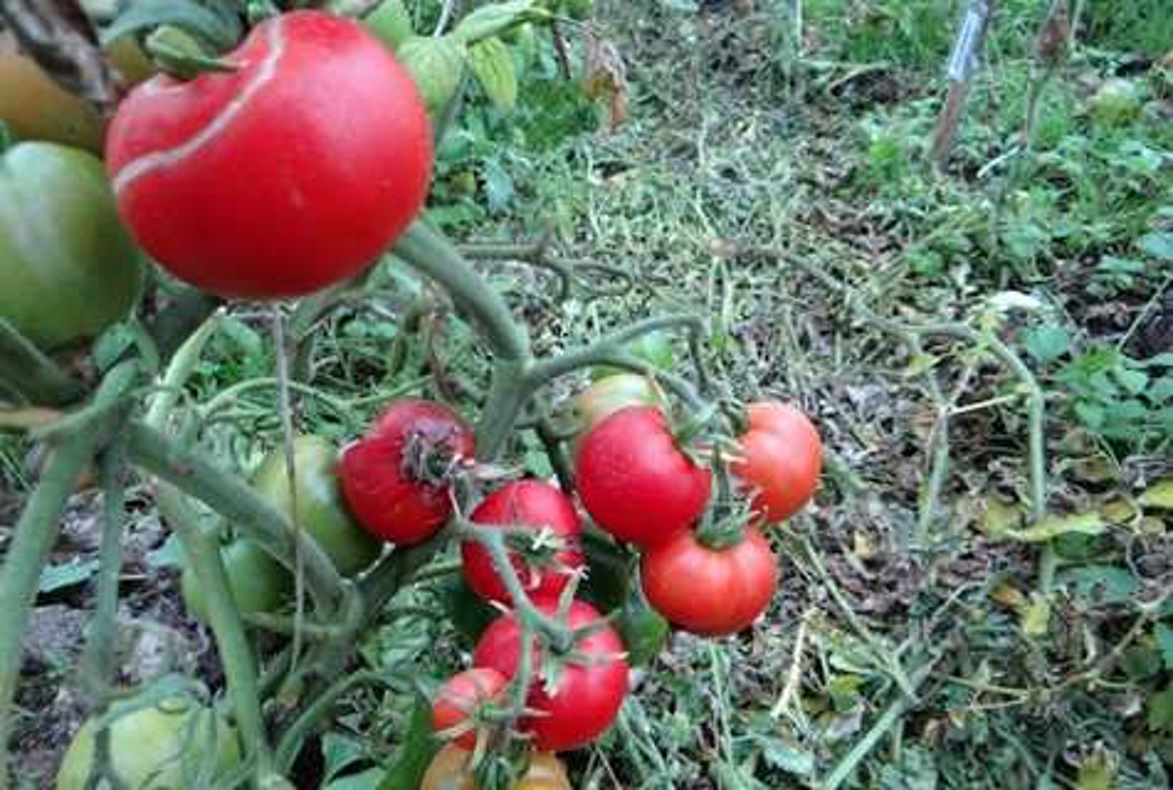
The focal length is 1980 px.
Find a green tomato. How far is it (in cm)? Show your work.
Pixel: (317, 502)
Endpoints: (280, 450), (364, 566)
Span in the image = √((364 - 280)² + (566 - 450)²) = 143 px
Real span ≈ 5.2 cm
Depth = focal length × real span / span in the image = 1980 × 5.2 / 143 = 72.0 cm
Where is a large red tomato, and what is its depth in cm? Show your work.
Pixel: (275, 161)
Endpoints: (122, 213), (423, 107)
Span in the image = √((423 - 122)² + (213 - 107)²) = 319 px
Real span ≈ 7.9 cm
Depth = focal length × real span / span in the image = 1980 × 7.9 / 319 = 49.0 cm
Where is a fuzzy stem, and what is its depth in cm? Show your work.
Pixel: (223, 623)
Endpoints: (174, 487), (270, 771)
Span in the image = √((270 - 174)² + (771 - 487)²) = 300 px
Real span ≈ 10.3 cm
Depth = focal length × real span / span in the image = 1980 × 10.3 / 300 = 68.0 cm
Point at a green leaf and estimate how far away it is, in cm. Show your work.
Pixel: (1060, 527)
Endpoints: (1003, 534), (1105, 522)
Span in the image = √((1105 - 1003)² + (534 - 522)²) = 103 px
Real span ≈ 5.0 cm
Depth = focal length × real span / span in the image = 1980 × 5.0 / 103 = 96.1 cm
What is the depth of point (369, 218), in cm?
49.8
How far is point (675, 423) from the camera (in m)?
0.694
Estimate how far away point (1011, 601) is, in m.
0.973
